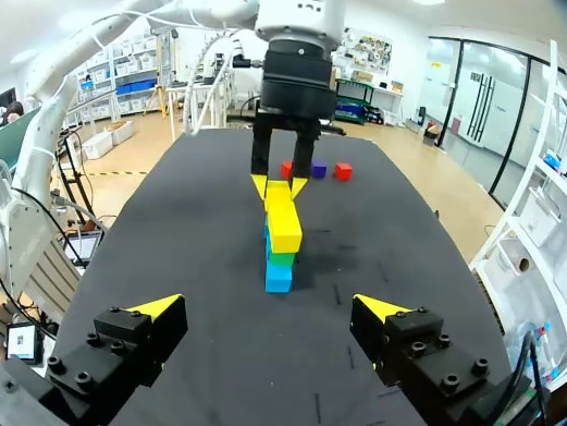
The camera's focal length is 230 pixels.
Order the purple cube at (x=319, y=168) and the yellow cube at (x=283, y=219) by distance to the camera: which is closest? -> Going with the yellow cube.
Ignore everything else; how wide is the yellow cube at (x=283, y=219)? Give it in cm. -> 3.5 cm wide.
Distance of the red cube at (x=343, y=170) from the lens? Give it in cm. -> Roughly 51.0 cm.
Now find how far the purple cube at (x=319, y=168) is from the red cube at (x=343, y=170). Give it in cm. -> The distance is about 5.7 cm.
